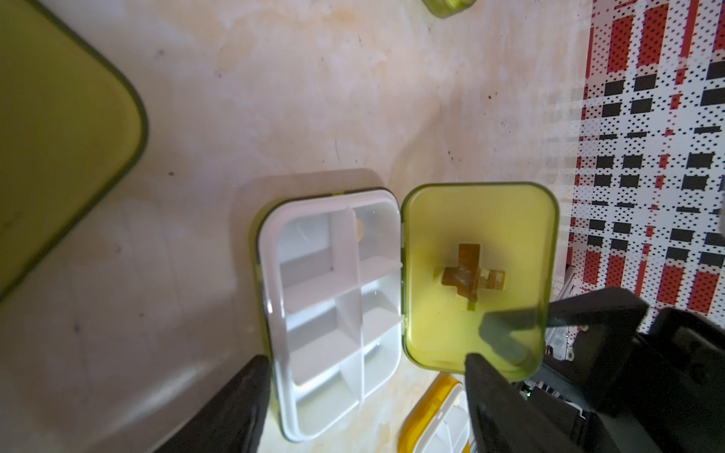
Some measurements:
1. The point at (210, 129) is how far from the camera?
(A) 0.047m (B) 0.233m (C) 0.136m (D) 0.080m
(D) 0.080m
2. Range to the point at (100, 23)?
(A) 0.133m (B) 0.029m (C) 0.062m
(C) 0.062m
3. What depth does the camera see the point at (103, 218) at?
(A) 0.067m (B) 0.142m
(A) 0.067m
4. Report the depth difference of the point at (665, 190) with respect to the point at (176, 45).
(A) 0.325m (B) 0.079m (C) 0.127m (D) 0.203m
(A) 0.325m
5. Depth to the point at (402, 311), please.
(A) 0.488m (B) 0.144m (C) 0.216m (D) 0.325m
(B) 0.144m
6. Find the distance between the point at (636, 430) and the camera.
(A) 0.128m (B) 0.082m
(A) 0.128m
